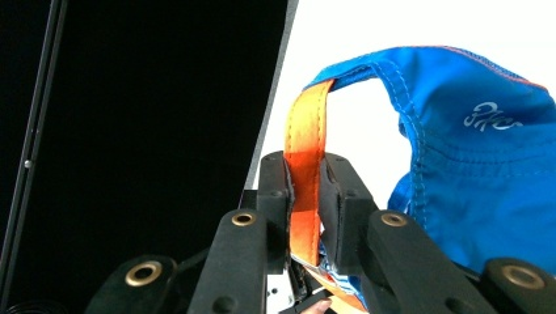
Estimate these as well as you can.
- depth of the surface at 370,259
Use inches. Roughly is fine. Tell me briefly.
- The surface at 370,259 sits 3 in from the camera.
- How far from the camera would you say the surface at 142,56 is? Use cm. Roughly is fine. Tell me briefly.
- In camera coordinates, the surface at 142,56 has a depth of 104 cm.
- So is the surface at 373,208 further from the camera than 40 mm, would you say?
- Yes.
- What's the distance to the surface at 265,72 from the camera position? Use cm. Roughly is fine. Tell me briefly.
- The distance from the camera to the surface at 265,72 is 137 cm.
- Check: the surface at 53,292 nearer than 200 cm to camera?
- Yes.
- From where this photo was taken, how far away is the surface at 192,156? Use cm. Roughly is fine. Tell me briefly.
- In this image, the depth of the surface at 192,156 is roughly 126 cm.
